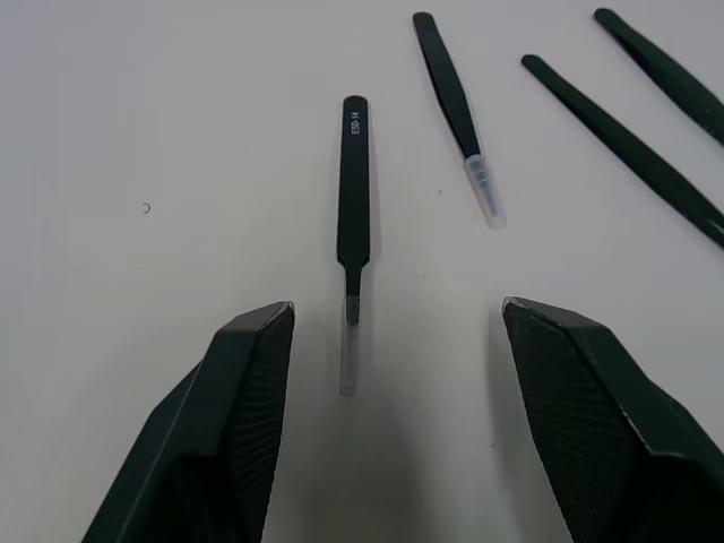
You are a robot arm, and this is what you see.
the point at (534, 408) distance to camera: 8.4 centimetres
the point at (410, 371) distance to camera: 10.4 centimetres
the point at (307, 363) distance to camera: 10.6 centimetres
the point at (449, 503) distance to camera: 8.9 centimetres
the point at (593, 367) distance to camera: 6.4 centimetres
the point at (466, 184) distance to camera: 14.0 centimetres
